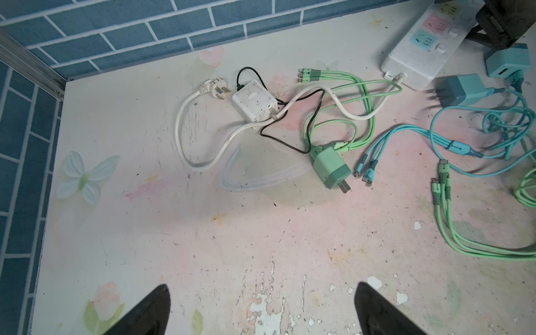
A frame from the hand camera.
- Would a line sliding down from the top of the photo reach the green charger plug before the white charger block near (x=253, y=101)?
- No.
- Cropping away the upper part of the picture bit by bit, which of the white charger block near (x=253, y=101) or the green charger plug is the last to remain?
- The green charger plug.
